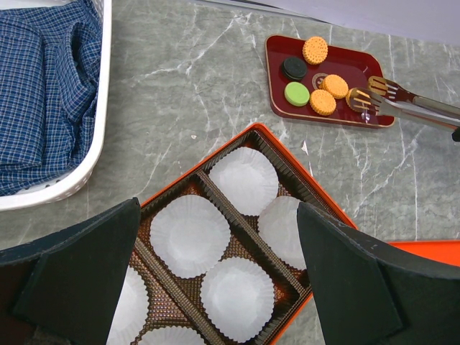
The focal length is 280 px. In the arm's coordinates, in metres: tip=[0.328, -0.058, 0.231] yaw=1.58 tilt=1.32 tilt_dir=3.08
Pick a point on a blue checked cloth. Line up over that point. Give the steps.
Blue checked cloth: at (50, 44)
Going straight down, the gripper lands at: (179, 258)
Gap right in the image ≈ -0.200 m
Gap up in the image ≈ 0.269 m
Image right, in the arm's axes = (cos(yaw), sin(yaw)) = (cos(1.58), sin(1.58)) = (-0.009, 1.000)
Image up, in the arm's axes = (-sin(yaw), cos(yaw)) = (-1.000, -0.009)
Move = gap right × image right + gap up × image up = -0.200 × (-0.009, 1.000) + 0.269 × (-1.000, -0.009) = (-0.267, -0.202) m
Target = tip + move = (0.328, -0.058) + (-0.267, -0.202) = (0.061, -0.260) m
Length of the move = √((-0.267)² + (-0.202)²) = 0.335 m
Lined up before the move (within 0.02 m)? 0.335 ≥ 0.02, so no
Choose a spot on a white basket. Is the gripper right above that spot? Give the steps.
White basket: at (60, 188)
Going straight down, the gripper lands at: (179, 258)
Gap right in the image ≈ -0.120 m
Gap up in the image ≈ 0.046 m
Image right, in the arm's axes = (cos(yaw), sin(yaw)) = (cos(1.58), sin(1.58)) = (-0.009, 1.000)
Image up, in the arm's axes = (-sin(yaw), cos(yaw)) = (-1.000, -0.009)
Move = gap right × image right + gap up × image up = -0.120 × (-0.009, 1.000) + 0.046 × (-1.000, -0.009) = (-0.045, -0.120) m
Target = tip + move = (0.328, -0.058) + (-0.045, -0.120) = (0.283, -0.178) m
Length of the move = √((-0.045)² + (-0.120)²) = 0.128 m
Lined up (within 0.02 m)? 0.128 ≥ 0.02, so no
